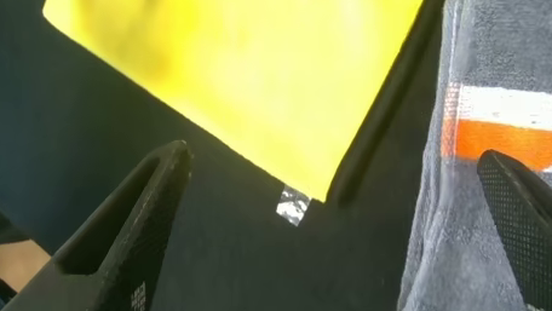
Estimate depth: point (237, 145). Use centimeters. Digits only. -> 26.4
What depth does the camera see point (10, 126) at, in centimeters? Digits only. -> 40.5
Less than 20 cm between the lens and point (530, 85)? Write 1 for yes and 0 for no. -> 1
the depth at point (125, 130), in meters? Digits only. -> 0.324
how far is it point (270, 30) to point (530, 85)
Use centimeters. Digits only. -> 14.6
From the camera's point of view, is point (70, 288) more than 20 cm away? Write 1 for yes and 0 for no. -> 0
